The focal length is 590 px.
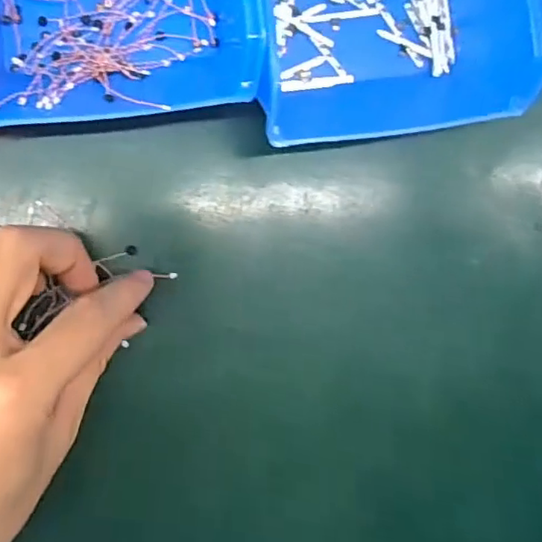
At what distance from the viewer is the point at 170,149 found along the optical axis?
0.29m

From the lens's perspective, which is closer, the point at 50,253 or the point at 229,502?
the point at 50,253

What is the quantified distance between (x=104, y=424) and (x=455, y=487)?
0.605 ft

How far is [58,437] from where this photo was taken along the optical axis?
0.23 meters

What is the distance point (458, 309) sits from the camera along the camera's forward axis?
33.8 cm

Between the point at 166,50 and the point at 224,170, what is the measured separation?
0.07 m

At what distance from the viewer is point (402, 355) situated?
334 mm

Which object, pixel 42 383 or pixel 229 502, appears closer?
pixel 42 383

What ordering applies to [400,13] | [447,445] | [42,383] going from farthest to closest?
[447,445] → [400,13] → [42,383]

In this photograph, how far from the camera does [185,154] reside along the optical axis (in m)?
0.29

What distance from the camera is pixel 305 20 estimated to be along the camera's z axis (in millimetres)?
290

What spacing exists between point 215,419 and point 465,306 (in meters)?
0.14

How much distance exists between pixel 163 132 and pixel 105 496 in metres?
0.19

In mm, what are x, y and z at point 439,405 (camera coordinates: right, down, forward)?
(83, 67, 339)

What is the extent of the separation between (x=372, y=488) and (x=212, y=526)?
84mm

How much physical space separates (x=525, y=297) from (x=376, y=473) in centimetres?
12.1

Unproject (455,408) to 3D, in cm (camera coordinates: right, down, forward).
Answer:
(9.2, 6.8, 34.1)

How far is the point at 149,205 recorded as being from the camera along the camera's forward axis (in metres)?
0.29

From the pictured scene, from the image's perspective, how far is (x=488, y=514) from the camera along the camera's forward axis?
13.52 inches

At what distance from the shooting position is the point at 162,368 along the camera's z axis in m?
0.31

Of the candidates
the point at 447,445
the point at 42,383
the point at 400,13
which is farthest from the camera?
the point at 447,445

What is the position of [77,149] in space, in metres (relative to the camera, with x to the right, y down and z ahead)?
(-0.097, -0.061, 0.273)

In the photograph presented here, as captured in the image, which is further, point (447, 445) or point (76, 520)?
point (447, 445)
